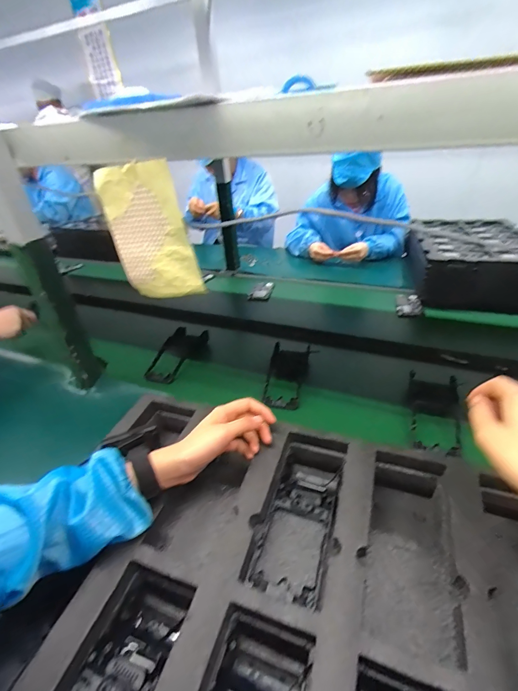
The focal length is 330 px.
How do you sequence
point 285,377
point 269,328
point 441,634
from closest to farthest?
point 441,634 < point 285,377 < point 269,328

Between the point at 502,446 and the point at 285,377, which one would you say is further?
the point at 285,377

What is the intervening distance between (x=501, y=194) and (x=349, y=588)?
2529mm

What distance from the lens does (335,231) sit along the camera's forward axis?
135.8 centimetres

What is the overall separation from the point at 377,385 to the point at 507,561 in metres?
0.36

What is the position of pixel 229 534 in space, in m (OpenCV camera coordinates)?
(-0.032, 0.206, 0.357)

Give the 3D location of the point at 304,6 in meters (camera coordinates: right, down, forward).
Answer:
(0.151, -1.124, 1.085)

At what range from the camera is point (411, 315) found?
873mm

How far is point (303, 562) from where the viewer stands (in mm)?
348

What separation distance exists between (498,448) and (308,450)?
0.24 metres

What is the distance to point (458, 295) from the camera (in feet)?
2.91

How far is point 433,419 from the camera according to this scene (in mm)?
551

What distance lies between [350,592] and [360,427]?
314mm

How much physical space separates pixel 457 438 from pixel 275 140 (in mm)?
497

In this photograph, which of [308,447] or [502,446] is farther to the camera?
[308,447]

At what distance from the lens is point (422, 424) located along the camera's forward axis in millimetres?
547

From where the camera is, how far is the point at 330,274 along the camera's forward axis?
1248 millimetres

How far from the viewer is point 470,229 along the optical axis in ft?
3.69

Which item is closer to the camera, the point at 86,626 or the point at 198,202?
the point at 86,626

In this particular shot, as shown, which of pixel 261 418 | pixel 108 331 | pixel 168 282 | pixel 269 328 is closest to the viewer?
pixel 261 418

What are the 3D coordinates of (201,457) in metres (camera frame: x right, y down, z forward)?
(-0.069, 0.135, 0.394)

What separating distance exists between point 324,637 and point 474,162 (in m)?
2.44

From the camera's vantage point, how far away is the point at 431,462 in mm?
403
